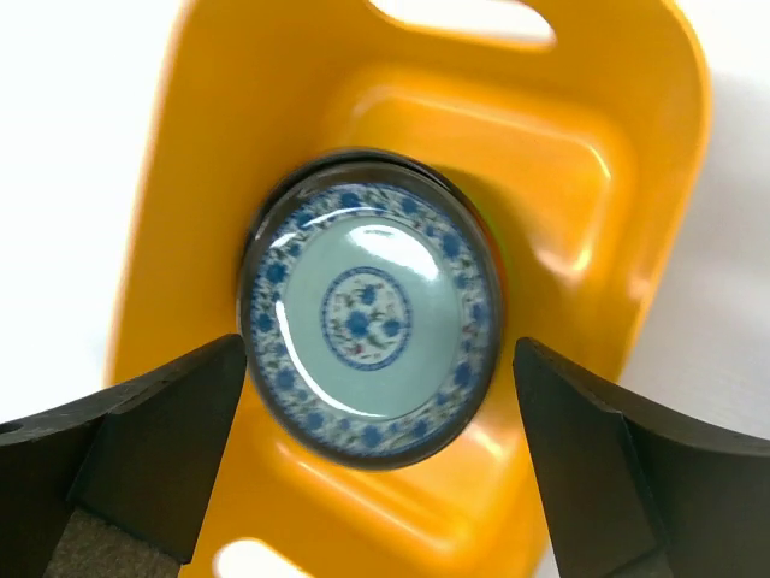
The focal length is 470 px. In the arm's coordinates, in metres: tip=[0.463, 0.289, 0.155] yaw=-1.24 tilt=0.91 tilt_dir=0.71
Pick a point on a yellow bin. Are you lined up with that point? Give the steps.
Yellow bin: pixel (570, 139)
Going straight down, the gripper lands at: (458, 319)
Gap right in the picture ~ 0.045 m
Gap up in the picture ~ 0.090 m
Picture right, in the arm's axes = (cos(yaw), sin(yaw)) = (cos(-1.24), sin(-1.24)) = (0.325, -0.946)
Picture up, in the arm's axes = (-sin(yaw), cos(yaw)) = (0.946, 0.325)
Move = gap right * picture right + gap up * picture up = 0.045 * (0.325, -0.946) + 0.090 * (0.946, 0.325) = (0.100, -0.013) m
Goal = tip + move = (0.463, 0.289) + (0.100, -0.013) = (0.563, 0.276) m
Length of the move = sqrt(0.100**2 + (-0.013)**2) = 0.101 m
Lined up (within 0.02 m)? 0.101 >= 0.02, so no
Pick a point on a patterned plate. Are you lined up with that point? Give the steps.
Patterned plate: pixel (369, 300)
Going straight down, the gripper lands at: (458, 319)
Gap right in the picture ~ -0.046 m
Gap up in the picture ~ 0.007 m
Picture right, in the arm's axes = (cos(yaw), sin(yaw)) = (cos(-1.24), sin(-1.24)) = (0.325, -0.946)
Picture up, in the arm's axes = (-sin(yaw), cos(yaw)) = (0.946, 0.325)
Move = gap right * picture right + gap up * picture up = -0.046 * (0.325, -0.946) + 0.007 * (0.946, 0.325) = (-0.008, 0.046) m
Goal = tip + move = (0.463, 0.289) + (-0.008, 0.046) = (0.455, 0.335) m
Length of the move = sqrt((-0.008)**2 + 0.046**2) = 0.047 m
Lined up (within 0.02 m)? 0.047 >= 0.02, so no
